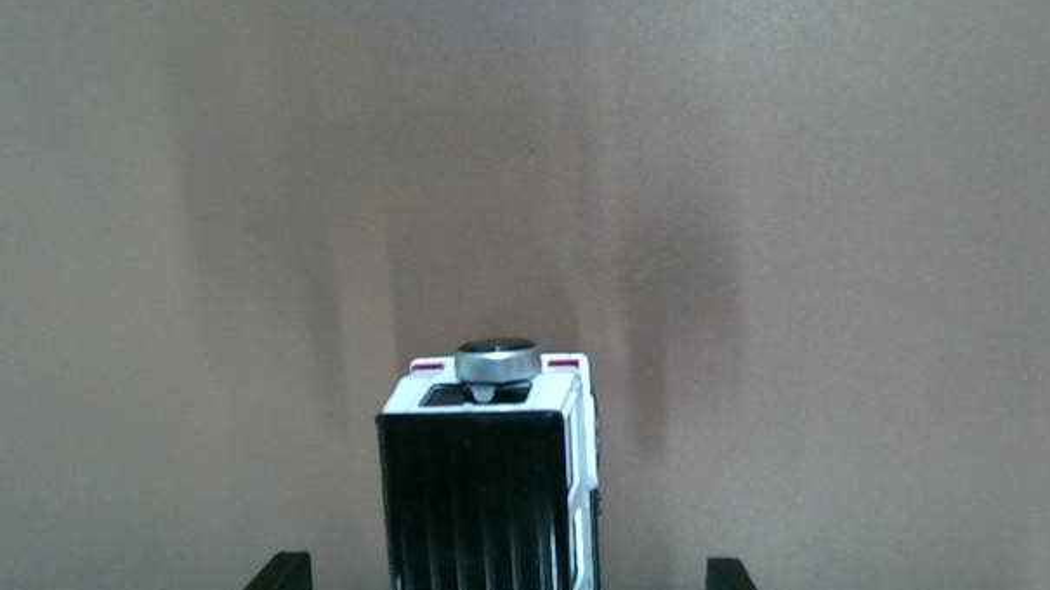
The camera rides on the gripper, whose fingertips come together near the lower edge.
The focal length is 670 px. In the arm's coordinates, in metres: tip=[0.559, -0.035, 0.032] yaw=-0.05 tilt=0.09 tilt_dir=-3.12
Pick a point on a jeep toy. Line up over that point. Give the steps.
Jeep toy: pixel (495, 533)
Where the gripper would land: (515, 571)
Offset right in the image ≈ 0.000 m
Offset up in the image ≈ 0.022 m
Image right, in the arm's axes = (cos(yaw), sin(yaw)) = (cos(-0.05), sin(-0.05)) = (0.999, -0.050)
Image up, in the arm's axes = (-sin(yaw), cos(yaw)) = (0.050, 0.999)
Move = offset right × image right + offset up × image up = 0.000 × (0.999, -0.050) + 0.022 × (0.050, 0.999) = (0.001, 0.022) m
Target = tip + move = (0.559, -0.035) + (0.001, 0.022) = (0.560, -0.013) m
Distance to move = √(0.001² + 0.022²) = 0.022 m
Lined up before the move (within 0.02 m)? 0.022 ≥ 0.02, so no
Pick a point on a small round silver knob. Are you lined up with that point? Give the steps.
Small round silver knob: pixel (498, 365)
Where the gripper would land: (515, 571)
Offset right in the image ≈ -0.001 m
Offset up in the image ≈ 0.054 m
Image right, in the arm's axes = (cos(yaw), sin(yaw)) = (cos(-0.05), sin(-0.05)) = (0.999, -0.050)
Image up, in the arm's axes = (-sin(yaw), cos(yaw)) = (0.050, 0.999)
Move = offset right × image right + offset up × image up = -0.001 × (0.999, -0.050) + 0.054 × (0.050, 0.999) = (0.002, 0.054) m
Target = tip + move = (0.559, -0.035) + (0.002, 0.054) = (0.561, 0.019) m
Distance to move = √(0.002² + 0.054²) = 0.054 m
Lined up (within 0.02 m)? 0.054 ≥ 0.02, so no
